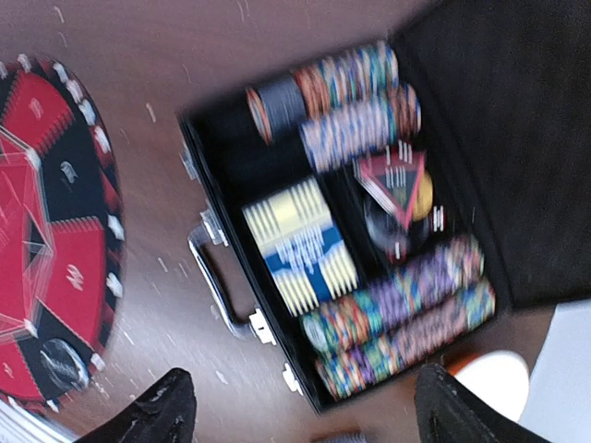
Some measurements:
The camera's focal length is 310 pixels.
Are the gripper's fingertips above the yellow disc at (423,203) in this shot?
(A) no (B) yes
(A)

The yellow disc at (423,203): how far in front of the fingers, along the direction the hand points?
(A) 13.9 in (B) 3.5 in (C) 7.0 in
(C)

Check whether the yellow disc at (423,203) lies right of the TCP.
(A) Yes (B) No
(A)

